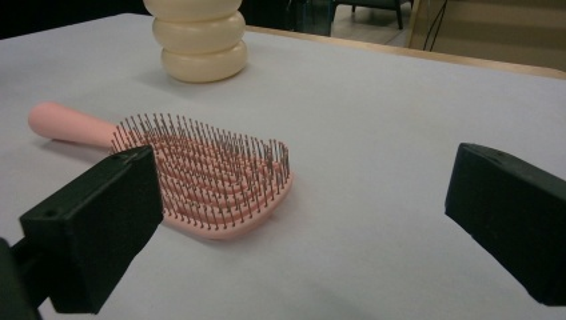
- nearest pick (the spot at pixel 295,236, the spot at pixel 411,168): the spot at pixel 295,236
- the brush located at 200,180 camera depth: 7.1 in
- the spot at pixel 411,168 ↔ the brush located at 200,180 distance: 5.7 in
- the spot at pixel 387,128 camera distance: 9.8 in
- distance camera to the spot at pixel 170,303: 5.3 in
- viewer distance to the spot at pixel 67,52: 17.3 in
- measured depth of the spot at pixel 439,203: 7.0 in
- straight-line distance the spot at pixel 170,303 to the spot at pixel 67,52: 18.5 in
